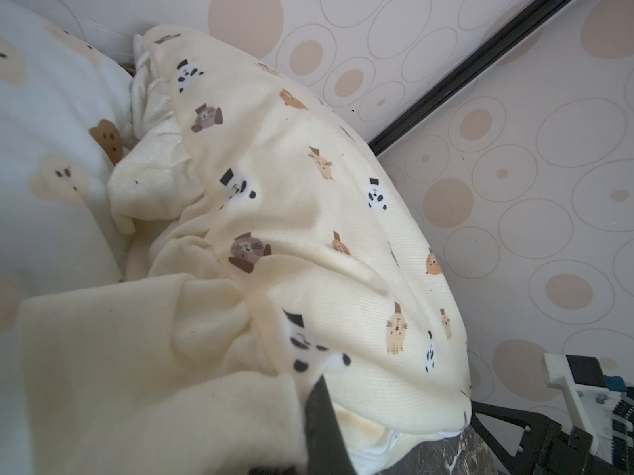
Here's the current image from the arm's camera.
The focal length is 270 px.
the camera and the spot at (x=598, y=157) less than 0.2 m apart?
no
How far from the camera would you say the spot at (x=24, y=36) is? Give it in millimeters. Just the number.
161
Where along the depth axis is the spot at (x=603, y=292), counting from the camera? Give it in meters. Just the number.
0.460
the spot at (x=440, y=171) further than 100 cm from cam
no
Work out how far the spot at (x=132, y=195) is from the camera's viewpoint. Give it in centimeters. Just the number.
16.8
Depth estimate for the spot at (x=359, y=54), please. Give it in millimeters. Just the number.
464
